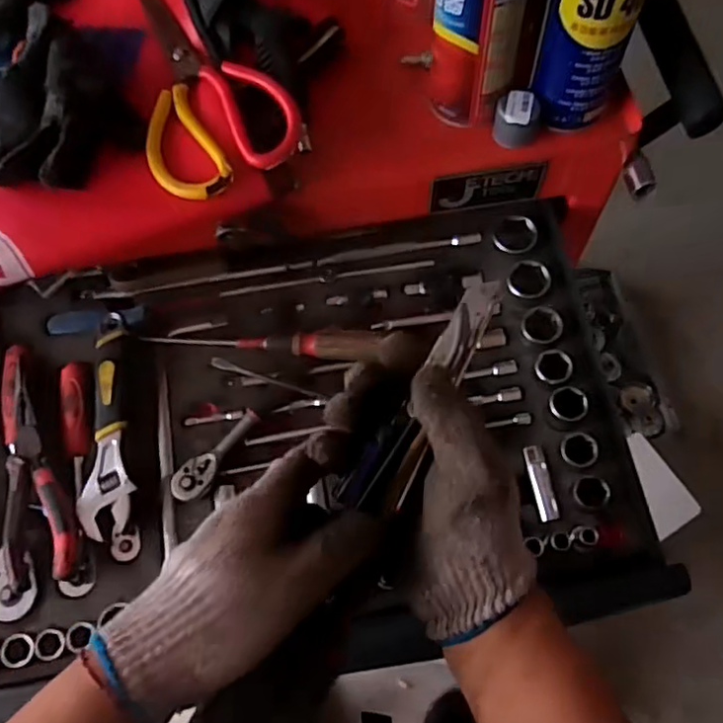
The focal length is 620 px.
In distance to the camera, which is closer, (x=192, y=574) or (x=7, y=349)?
(x=192, y=574)

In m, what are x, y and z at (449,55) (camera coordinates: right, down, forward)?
(0.068, -0.229, 0.492)

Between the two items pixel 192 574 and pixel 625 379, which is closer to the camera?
pixel 192 574

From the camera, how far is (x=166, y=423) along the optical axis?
54.1 centimetres

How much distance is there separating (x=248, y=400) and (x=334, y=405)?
8.23 inches

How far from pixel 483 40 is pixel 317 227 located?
0.604 ft

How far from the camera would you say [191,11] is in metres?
0.540

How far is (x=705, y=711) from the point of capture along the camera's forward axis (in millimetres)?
1358

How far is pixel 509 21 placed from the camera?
466mm

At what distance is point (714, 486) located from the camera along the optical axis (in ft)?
4.617

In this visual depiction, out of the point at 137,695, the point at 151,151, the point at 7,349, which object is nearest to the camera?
the point at 137,695

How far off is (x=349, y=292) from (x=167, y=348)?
17.1 centimetres

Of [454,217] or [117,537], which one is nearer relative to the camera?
[117,537]

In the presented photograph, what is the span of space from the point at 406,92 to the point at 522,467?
330 millimetres

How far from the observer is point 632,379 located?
150.3 centimetres

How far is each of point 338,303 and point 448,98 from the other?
0.193 metres

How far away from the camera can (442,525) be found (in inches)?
12.46

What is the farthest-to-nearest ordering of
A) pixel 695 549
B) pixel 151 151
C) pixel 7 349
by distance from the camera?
pixel 695 549, pixel 7 349, pixel 151 151

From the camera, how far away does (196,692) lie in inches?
11.14

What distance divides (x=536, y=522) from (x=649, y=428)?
3.681ft

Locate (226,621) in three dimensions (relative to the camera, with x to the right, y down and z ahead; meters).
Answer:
(-0.063, 0.122, 0.285)

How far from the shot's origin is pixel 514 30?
48.0 cm

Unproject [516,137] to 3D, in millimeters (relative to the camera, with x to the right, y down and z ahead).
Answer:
(126, -179, 515)
